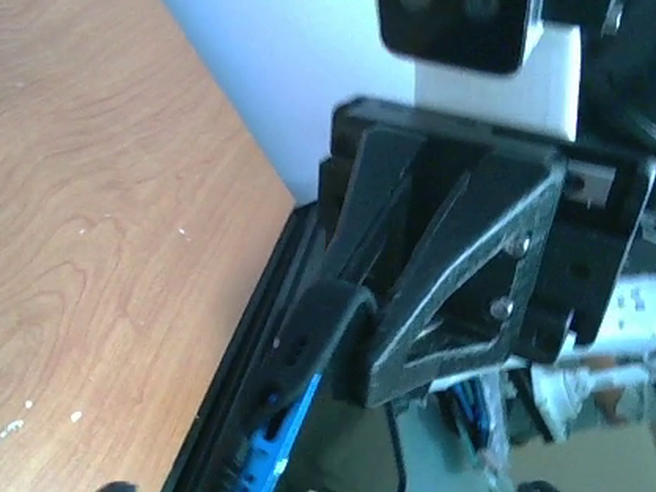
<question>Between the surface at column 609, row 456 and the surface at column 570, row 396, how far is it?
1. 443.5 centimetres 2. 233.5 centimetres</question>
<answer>2</answer>
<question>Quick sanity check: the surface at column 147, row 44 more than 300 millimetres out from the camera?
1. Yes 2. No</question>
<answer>1</answer>
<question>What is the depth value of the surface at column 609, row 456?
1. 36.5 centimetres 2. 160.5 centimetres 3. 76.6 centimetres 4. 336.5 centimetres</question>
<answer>4</answer>
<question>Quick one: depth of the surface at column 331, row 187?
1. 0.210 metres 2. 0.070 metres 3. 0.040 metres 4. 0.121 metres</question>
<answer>1</answer>
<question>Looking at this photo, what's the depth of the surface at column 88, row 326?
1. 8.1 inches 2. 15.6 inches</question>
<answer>2</answer>
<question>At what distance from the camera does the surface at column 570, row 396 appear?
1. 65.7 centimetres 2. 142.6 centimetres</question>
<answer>2</answer>
